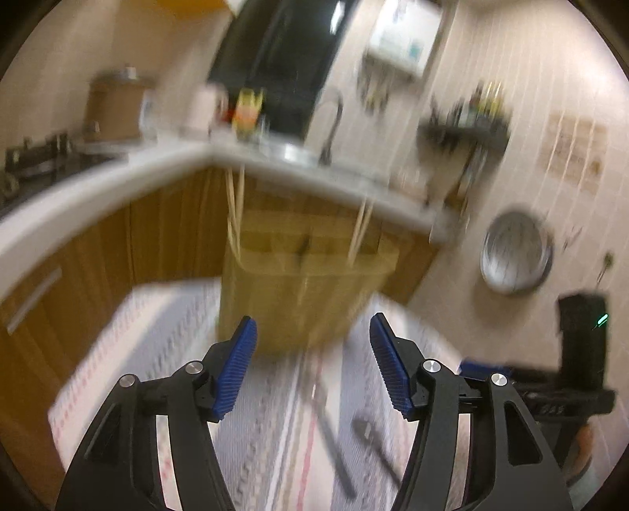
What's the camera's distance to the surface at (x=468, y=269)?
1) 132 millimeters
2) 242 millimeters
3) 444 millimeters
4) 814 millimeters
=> 4)
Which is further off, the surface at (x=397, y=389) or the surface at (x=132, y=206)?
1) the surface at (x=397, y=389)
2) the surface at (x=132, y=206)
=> 2)
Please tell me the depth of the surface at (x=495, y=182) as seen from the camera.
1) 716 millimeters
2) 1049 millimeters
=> 1)
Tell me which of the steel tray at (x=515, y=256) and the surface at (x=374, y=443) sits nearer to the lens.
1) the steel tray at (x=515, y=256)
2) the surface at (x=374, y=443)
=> 2)
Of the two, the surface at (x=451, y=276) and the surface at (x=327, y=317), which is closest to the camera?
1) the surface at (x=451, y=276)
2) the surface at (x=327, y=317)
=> 2)
